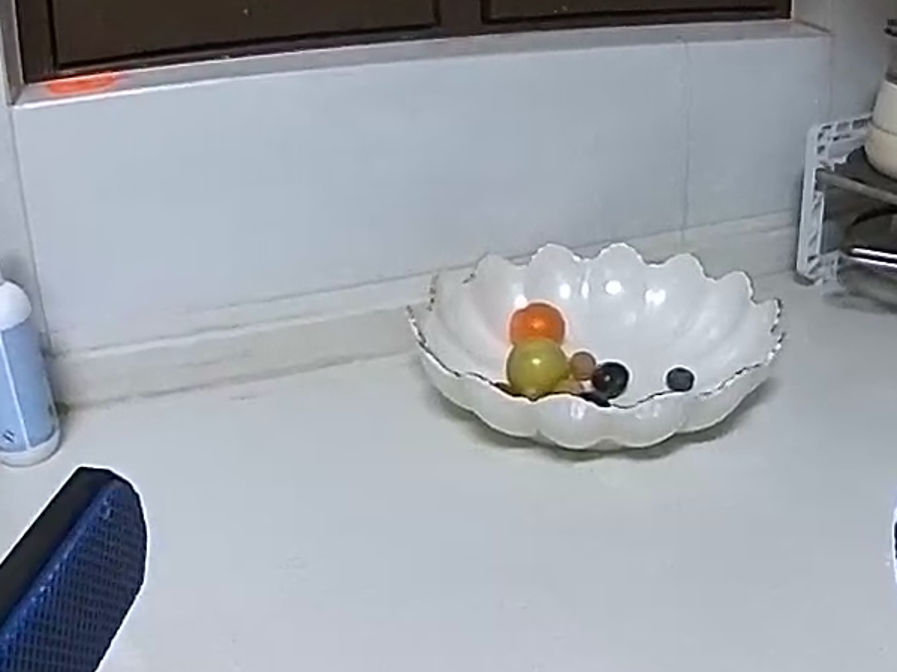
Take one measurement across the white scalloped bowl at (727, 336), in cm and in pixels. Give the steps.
Physical size ≈ 27.9 cm
Edges: (415, 347), (780, 347)
Size in the image = 780 - 415 = 365 px
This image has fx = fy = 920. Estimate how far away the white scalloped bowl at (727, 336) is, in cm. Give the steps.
Distance from the camera = focal length * physical size / size in the image = 920 * 27.9 / 365 = 70.3 cm
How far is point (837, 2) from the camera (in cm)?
91.0
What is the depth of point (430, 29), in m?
0.82
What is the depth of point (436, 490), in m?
0.59
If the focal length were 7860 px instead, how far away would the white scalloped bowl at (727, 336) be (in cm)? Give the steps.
Distance from the camera = focal length * physical size / size in the image = 7860 * 27.9 / 365 = 600.8 cm
